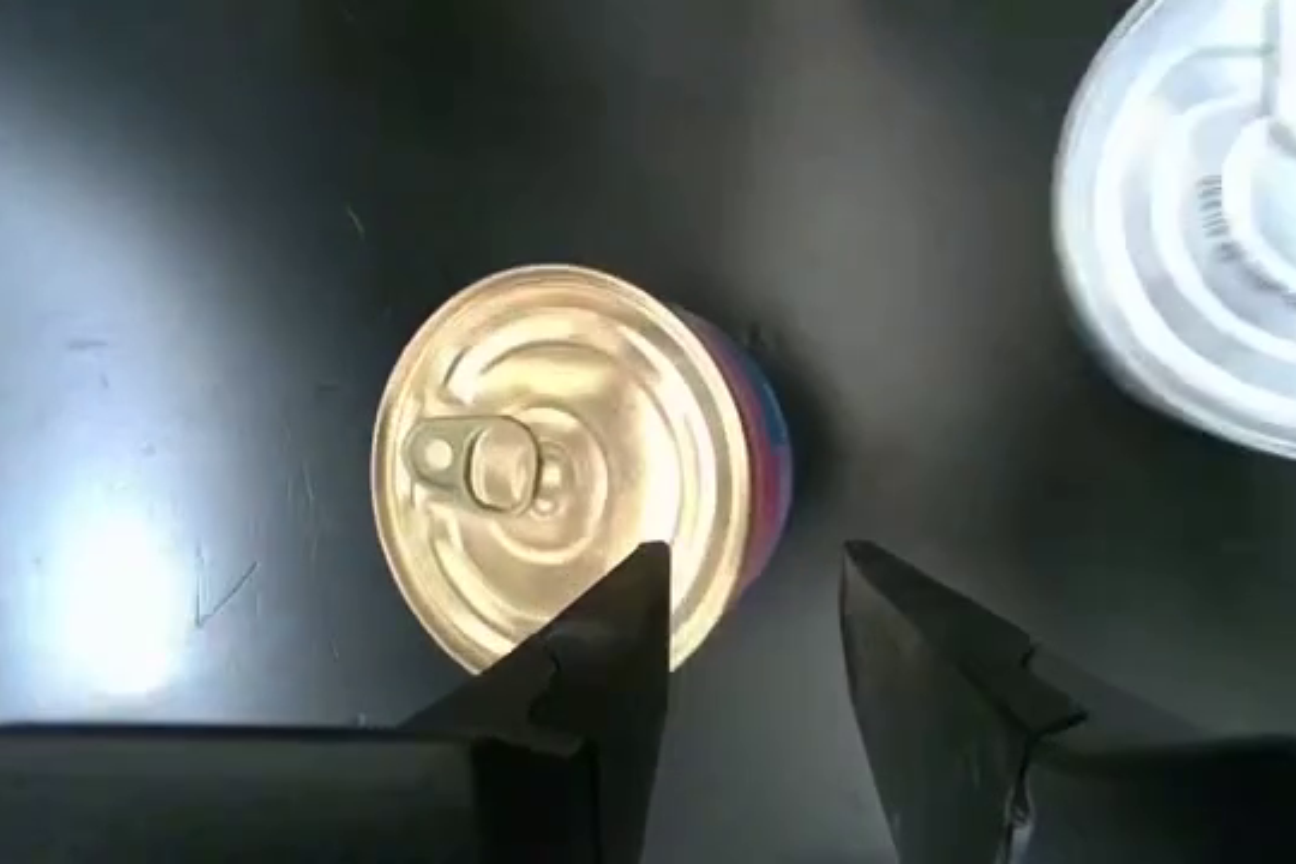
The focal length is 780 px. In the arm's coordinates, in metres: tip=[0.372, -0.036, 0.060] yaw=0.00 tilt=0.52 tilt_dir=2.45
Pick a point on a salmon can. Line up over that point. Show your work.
Salmon can: pixel (579, 423)
Going straight down, the gripper lands at: (863, 517)
Gap right in the image ≈ -0.045 m
Gap up in the image ≈ 0.021 m
Image right, in the arm's axes = (cos(yaw), sin(yaw)) = (cos(0.00), sin(0.00)) = (1.000, 0.000)
Image up, in the arm's axes = (-sin(yaw), cos(yaw)) = (0.000, 1.000)
Move = gap right * image right + gap up * image up = -0.045 * (1.000, 0.000) + 0.021 * (0.000, 1.000) = (-0.045, 0.021) m
Goal = tip + move = (0.372, -0.036) + (-0.045, 0.021) = (0.327, -0.015) m
Length of the move = sqrt((-0.045)^2 + 0.021^2) = 0.050 m
Lined up already (within 0.02 m)? 0.050 >= 0.02, so no
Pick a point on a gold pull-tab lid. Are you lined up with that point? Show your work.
Gold pull-tab lid: pixel (474, 454)
Going straight down, the gripper lands at: (863, 517)
Gap right in the image ≈ -0.068 m
Gap up in the image ≈ 0.015 m
Image right, in the arm's axes = (cos(yaw), sin(yaw)) = (cos(0.00), sin(0.00)) = (1.000, 0.000)
Image up, in the arm's axes = (-sin(yaw), cos(yaw)) = (0.000, 1.000)
Move = gap right * image right + gap up * image up = -0.068 * (1.000, 0.000) + 0.015 * (0.000, 1.000) = (-0.068, 0.015) m
Goal = tip + move = (0.372, -0.036) + (-0.068, 0.015) = (0.304, -0.021) m
Length of the move = sqrt((-0.068)^2 + 0.015^2) = 0.070 m
Lined up (within 0.02 m)? 0.070 >= 0.02, so no
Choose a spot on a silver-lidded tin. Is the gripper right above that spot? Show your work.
Silver-lidded tin: pixel (1251, 207)
Going straight down, the gripper lands at: (863, 517)
Gap right in the image ≈ 0.064 m
Gap up in the image ≈ 0.053 m
Image right, in the arm's axes = (cos(yaw), sin(yaw)) = (cos(0.00), sin(0.00)) = (1.000, 0.000)
Image up, in the arm's axes = (-sin(yaw), cos(yaw)) = (0.000, 1.000)
Move = gap right * image right + gap up * image up = 0.064 * (1.000, 0.000) + 0.053 * (0.000, 1.000) = (0.064, 0.053) m
Goal = tip + move = (0.372, -0.036) + (0.064, 0.053) = (0.436, 0.017) m
Length of the move = sqrt(0.064^2 + 0.053^2) = 0.083 m
Lined up (within 0.02 m)? 0.083 >= 0.02, so no
